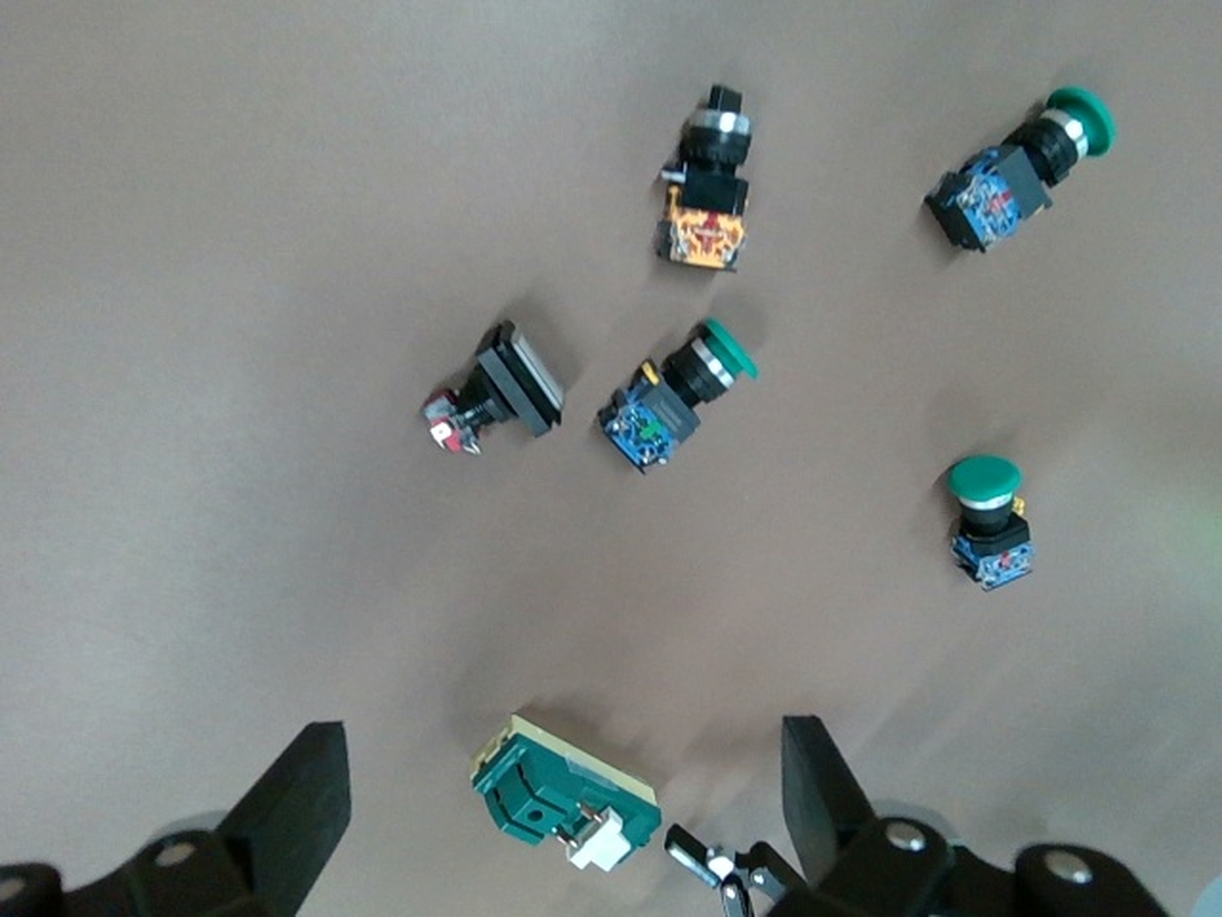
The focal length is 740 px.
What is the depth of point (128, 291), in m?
0.323
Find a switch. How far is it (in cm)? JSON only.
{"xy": [568, 797], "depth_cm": 42.5}
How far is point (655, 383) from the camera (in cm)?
35.6
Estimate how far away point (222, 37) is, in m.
0.293
